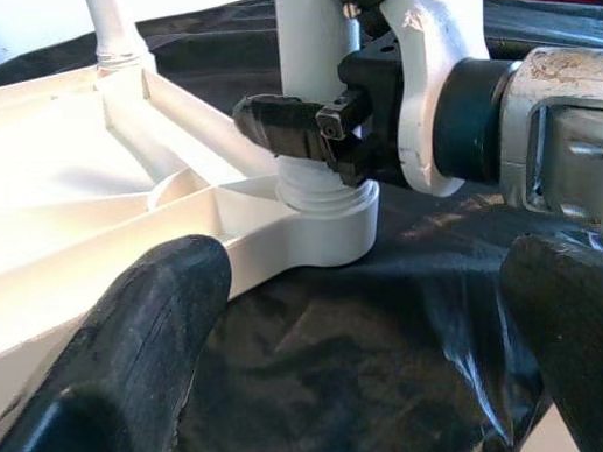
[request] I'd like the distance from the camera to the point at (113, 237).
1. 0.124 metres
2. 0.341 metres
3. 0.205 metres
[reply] 3. 0.205 metres
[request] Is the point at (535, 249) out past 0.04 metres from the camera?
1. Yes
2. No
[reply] 1. Yes
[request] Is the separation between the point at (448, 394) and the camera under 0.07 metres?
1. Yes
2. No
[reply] 2. No
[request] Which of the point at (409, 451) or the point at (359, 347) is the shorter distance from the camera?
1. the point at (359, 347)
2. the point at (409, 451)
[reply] 2. the point at (409, 451)
